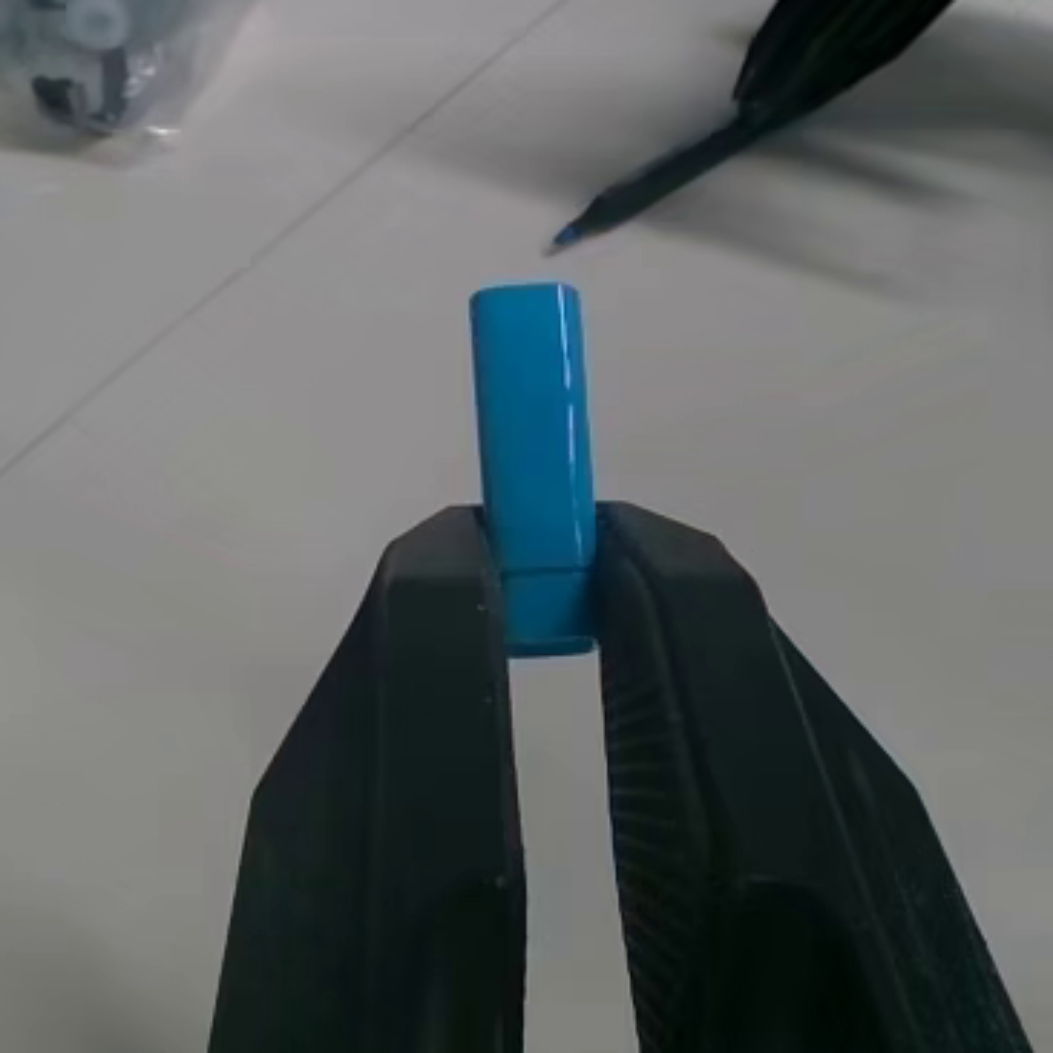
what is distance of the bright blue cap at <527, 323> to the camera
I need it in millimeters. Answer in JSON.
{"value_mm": 105}

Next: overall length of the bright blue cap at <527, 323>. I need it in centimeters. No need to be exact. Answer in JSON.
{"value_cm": 3}

